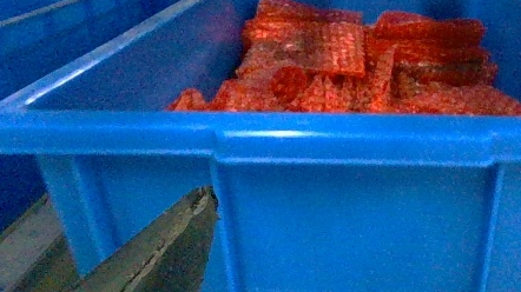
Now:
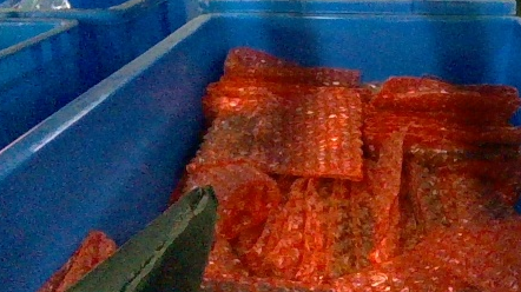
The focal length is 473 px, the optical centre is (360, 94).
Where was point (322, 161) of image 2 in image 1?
[335, 64]
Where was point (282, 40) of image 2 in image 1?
out of view
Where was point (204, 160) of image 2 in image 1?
[249, 66]
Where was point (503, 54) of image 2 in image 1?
[475, 2]
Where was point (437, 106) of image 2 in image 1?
[421, 35]
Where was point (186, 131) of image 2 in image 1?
[232, 50]
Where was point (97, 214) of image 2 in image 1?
[186, 81]
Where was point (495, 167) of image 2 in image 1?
[464, 77]
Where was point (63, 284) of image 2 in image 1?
[174, 110]
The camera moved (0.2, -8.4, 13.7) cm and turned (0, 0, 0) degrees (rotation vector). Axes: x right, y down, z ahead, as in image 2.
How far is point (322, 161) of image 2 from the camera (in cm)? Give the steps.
Match in image 1: (335, 64)
Lens distortion: small
Without the rotation = (335, 64) rotated by (0, 0, 0) degrees = (335, 64)
Disparity in y = 64 - 161 = -97 px
Pixels from centre = 64 - 94 = -30 px
Depth = (focal length * move down - pixels from centre * move ahead) / disparity = (473 * (-8.4) - (-30) * 13.7) / (-97) = (-3973.2 - (-411)) / (-97) = -3562.2 / (-97) = 36.7 cm
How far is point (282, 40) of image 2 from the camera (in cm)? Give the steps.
Match in image 1: out of view, so can't triangulate
Depth ≈ 51.1 cm
